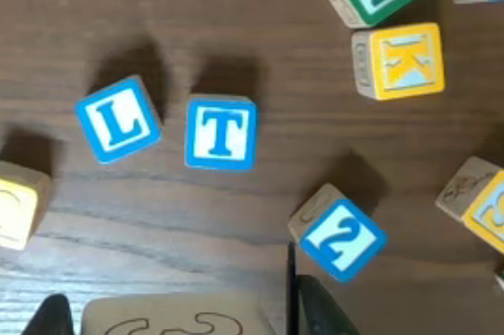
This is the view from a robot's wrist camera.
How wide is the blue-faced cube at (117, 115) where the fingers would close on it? 32 millimeters
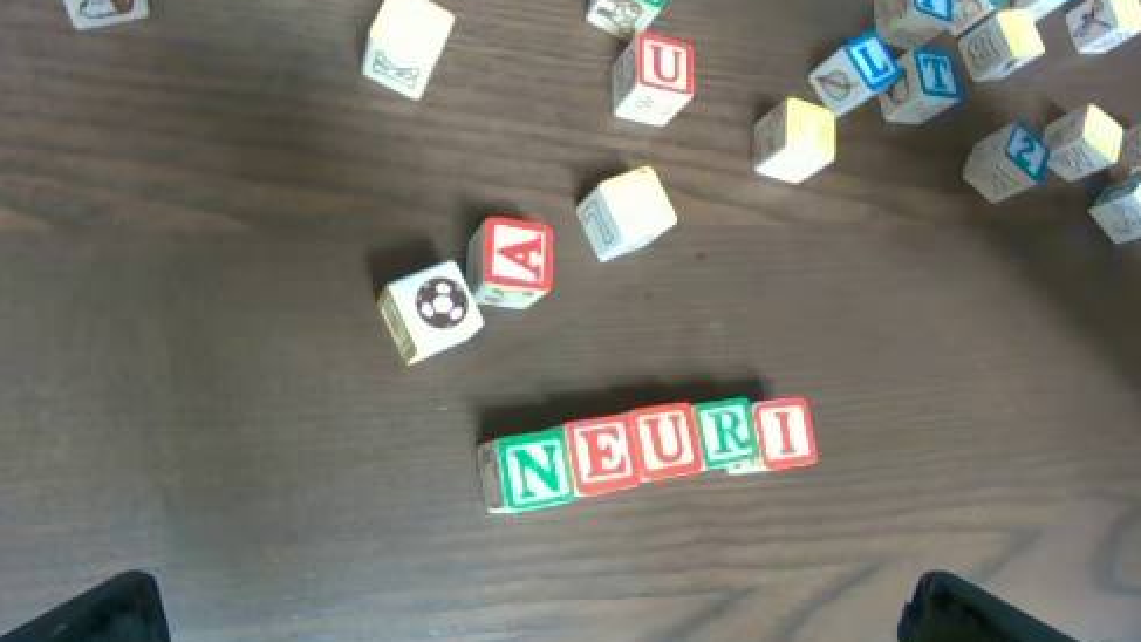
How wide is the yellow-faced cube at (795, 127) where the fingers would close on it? 41 millimeters
